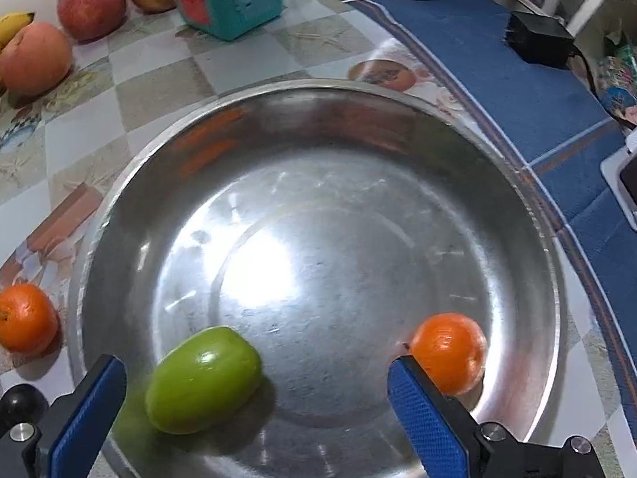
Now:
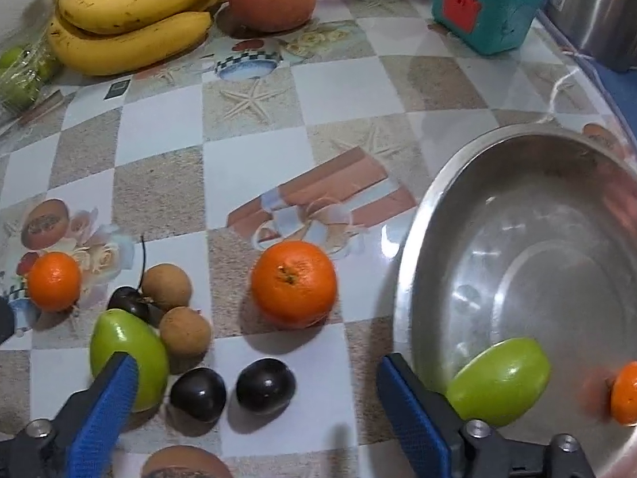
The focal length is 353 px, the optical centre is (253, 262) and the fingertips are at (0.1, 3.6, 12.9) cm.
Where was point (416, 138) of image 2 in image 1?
[131, 156]
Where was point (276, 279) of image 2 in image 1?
out of view
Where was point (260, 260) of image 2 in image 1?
out of view
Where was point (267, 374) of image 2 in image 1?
[15, 395]
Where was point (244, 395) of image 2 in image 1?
[5, 415]
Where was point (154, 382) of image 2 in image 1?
out of view
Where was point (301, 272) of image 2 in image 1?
[10, 310]
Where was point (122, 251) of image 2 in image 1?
out of view
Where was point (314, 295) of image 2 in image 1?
[24, 326]
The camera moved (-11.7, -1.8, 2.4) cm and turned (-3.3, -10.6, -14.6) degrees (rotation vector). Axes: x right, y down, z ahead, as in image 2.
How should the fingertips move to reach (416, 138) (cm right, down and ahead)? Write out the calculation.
Same point in image 1: (131, 156)
Lens distortion: too large to triangulate
Estimated depth ~ 19.0 cm
Right of the camera ~ 9.9 cm
Down from the camera ~ -7.6 cm
Offset = (right, down, depth) - fingertips = (9.9, -7.6, 19.0) - (0.1, 3.6, 12.9) = (9.8, -11.2, 6.1) cm
Would closing now pinch that exact spot? no
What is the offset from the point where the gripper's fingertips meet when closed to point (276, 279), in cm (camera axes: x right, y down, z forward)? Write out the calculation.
Same point in image 1: out of view, so can't triangulate
Estimated depth ~ 14.8 cm
Right of the camera = (x - centre x) * depth / focal length = (276 - 253) * 14.8 / 353 = 1.0 cm
Down from the camera = (y - centre y) * depth / focal length = (279 - 262) * 14.8 / 353 = 0.7 cm
Offset = (right, down, depth) - fingertips = (1.0, 0.7, 14.8) - (0.1, 3.6, 12.9) = (0.9, -2.9, 1.9) cm
Would closing now pinch that exact spot? no
